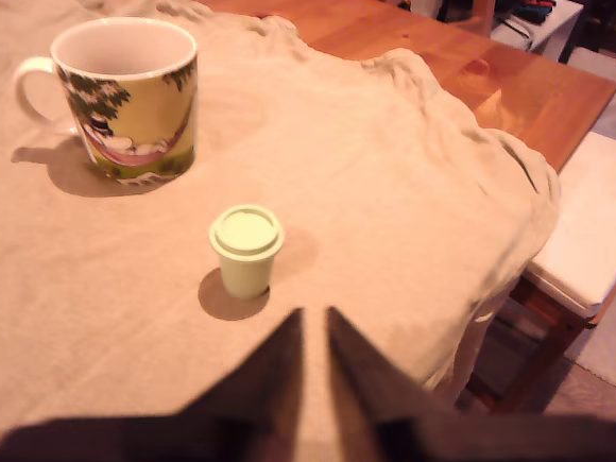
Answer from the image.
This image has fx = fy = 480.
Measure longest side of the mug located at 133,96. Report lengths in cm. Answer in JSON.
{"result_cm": 10.6}
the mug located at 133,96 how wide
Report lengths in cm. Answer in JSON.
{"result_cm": 7.2}
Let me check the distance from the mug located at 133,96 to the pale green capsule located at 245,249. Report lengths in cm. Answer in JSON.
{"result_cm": 11.1}
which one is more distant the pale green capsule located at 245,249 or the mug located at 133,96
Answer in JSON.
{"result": "mug"}
